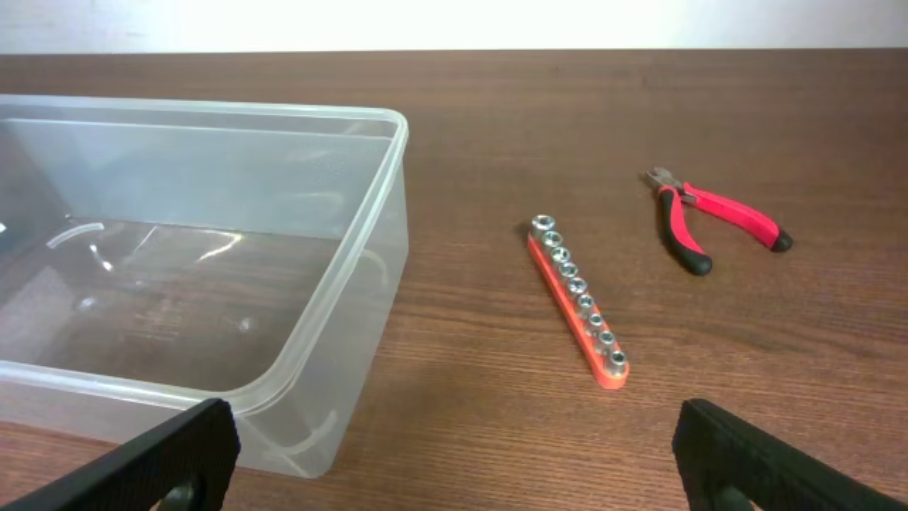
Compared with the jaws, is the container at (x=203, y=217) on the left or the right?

left

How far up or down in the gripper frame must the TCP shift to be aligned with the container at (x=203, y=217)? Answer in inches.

down 2.0 inches

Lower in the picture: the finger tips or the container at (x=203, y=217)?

the finger tips

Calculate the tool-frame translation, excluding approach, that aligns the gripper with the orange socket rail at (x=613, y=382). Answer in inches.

right 3.3 inches, down 3.5 inches

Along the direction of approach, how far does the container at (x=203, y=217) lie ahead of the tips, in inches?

about 10.3 inches

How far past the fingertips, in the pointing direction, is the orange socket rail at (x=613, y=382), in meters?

about 0.119 meters

